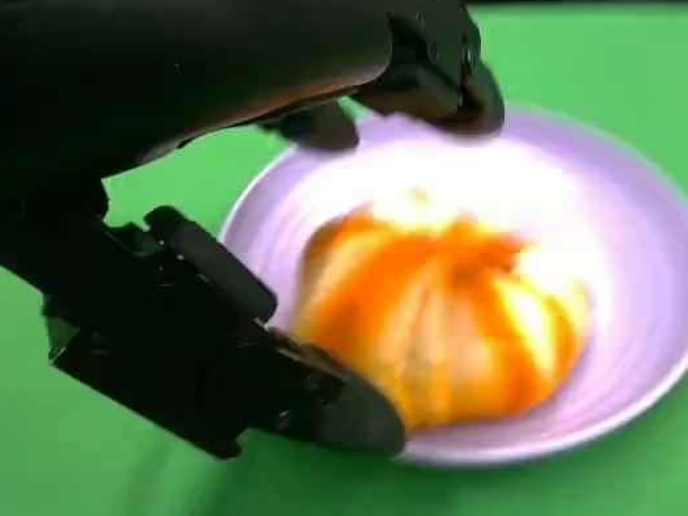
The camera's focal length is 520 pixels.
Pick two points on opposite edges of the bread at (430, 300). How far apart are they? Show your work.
Physical size ~ 9.5 cm
Endpoints: (334, 221), (548, 397)
Size in the image = sqrt((548 - 334)**2 + (397 - 221)**2) = 277 px
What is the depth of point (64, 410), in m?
0.19
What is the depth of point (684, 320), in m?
0.19
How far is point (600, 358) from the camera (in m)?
0.19
